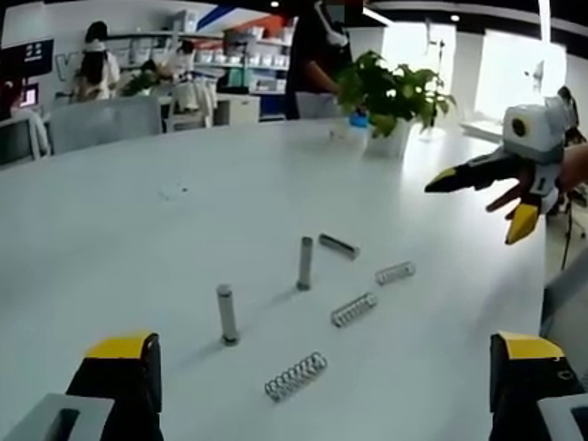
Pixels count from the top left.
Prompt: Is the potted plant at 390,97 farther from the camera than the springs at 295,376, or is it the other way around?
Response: the potted plant

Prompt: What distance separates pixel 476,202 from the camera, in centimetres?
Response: 60.4 centimetres

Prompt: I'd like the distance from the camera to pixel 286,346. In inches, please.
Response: 9.7 inches

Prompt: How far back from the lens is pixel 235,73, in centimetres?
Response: 374.7 centimetres

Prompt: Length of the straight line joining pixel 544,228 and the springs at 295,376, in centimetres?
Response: 62.6 centimetres

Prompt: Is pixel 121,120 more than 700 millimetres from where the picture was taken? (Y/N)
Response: Y

